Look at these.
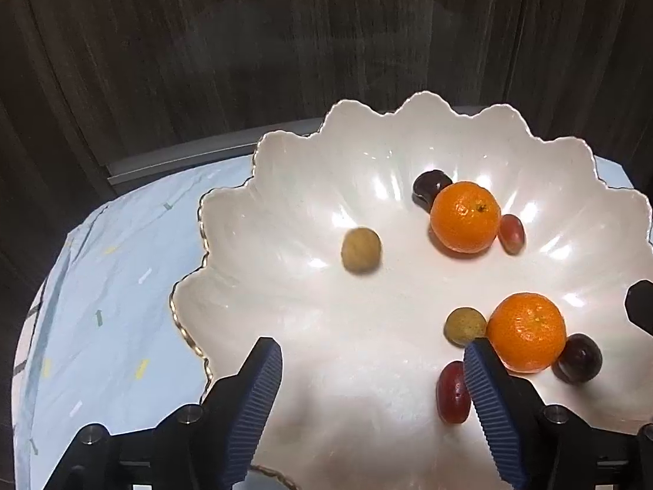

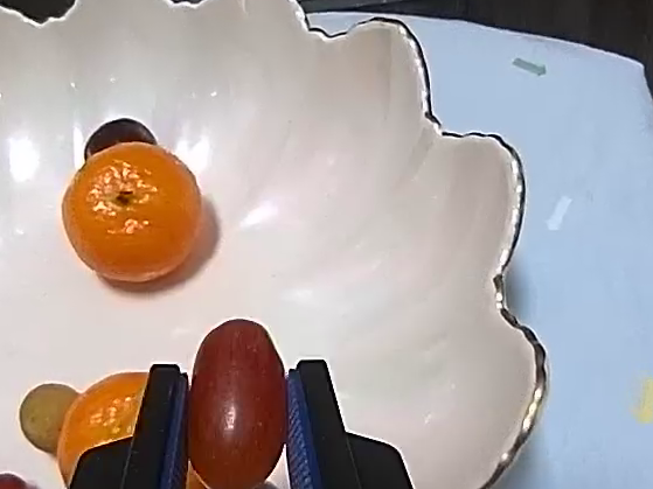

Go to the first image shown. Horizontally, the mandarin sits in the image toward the right.
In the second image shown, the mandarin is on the left.
